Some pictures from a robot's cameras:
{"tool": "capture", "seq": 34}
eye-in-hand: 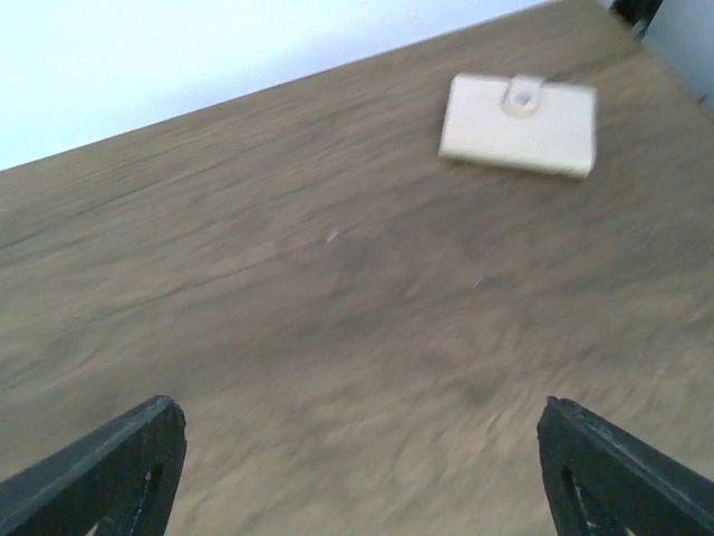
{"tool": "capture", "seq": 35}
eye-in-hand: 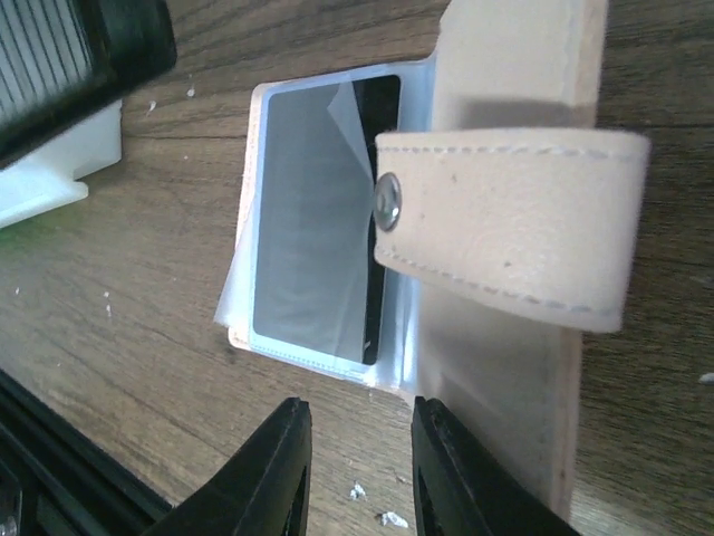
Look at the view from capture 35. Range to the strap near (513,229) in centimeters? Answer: Looks like 5.1cm.
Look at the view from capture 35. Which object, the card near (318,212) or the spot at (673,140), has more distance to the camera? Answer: Looks like the card near (318,212).
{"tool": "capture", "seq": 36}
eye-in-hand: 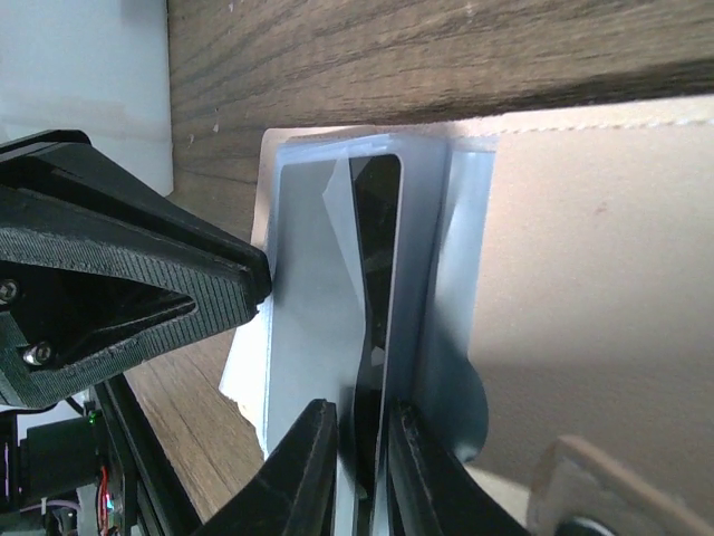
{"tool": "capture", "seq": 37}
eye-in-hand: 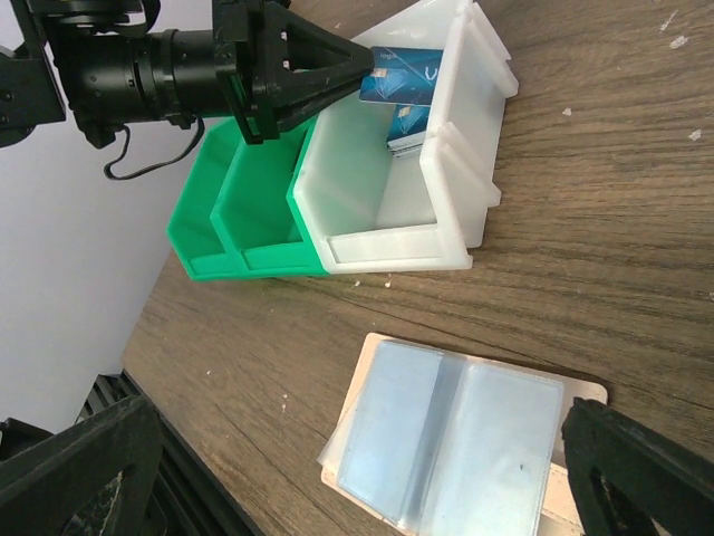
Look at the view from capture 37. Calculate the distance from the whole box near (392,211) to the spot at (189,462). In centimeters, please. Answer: My estimate is 30.6cm.
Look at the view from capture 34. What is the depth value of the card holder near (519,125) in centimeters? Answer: Roughly 32.0cm from the viewpoint.
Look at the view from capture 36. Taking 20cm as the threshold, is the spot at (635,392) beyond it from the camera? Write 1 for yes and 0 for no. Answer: 0
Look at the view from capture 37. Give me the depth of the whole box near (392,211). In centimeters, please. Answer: The whole box near (392,211) sits about 35.1cm away.
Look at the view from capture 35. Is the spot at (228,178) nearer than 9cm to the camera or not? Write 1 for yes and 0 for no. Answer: 0
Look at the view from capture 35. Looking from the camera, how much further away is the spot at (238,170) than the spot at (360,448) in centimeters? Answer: 3.7cm.
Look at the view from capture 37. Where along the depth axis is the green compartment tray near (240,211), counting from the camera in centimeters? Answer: It's 40.6cm away.
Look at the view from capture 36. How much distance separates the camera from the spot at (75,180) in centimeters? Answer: Close to 12.1cm.
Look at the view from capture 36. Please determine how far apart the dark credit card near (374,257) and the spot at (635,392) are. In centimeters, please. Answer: Straight line: 5.4cm.
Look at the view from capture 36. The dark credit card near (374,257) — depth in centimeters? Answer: Close to 9.7cm.
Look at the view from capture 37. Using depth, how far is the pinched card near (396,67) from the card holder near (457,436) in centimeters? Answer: approx 24.5cm
